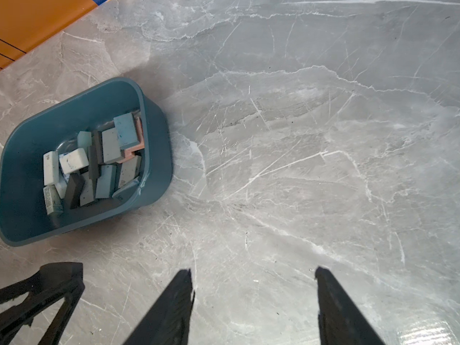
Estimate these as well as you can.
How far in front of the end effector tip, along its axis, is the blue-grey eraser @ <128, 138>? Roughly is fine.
230 millimeters
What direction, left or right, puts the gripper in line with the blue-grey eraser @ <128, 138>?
left
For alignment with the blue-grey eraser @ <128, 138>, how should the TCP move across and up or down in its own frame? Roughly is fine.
170 millimeters left / 50 millimeters down
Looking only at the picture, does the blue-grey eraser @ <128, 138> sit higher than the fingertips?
yes
